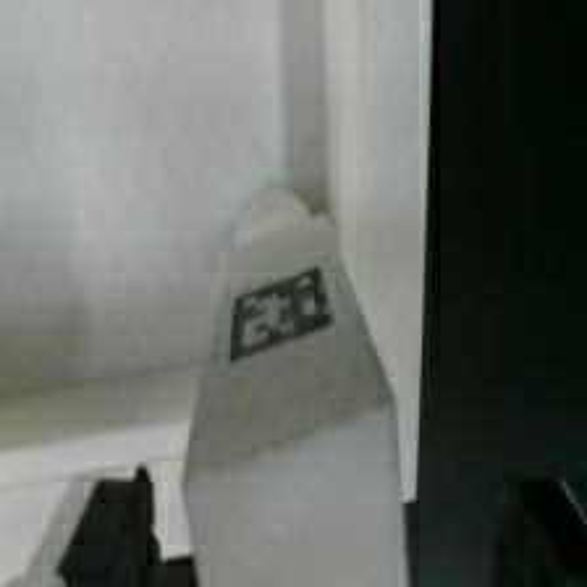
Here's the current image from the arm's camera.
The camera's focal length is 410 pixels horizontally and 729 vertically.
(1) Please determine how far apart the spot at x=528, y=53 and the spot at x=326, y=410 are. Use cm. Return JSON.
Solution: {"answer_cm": 13.3}
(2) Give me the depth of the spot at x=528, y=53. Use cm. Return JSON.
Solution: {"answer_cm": 15.1}
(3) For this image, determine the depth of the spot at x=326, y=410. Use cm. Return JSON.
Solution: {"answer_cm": 6.2}
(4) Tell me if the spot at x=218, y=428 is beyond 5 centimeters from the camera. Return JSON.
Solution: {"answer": true}
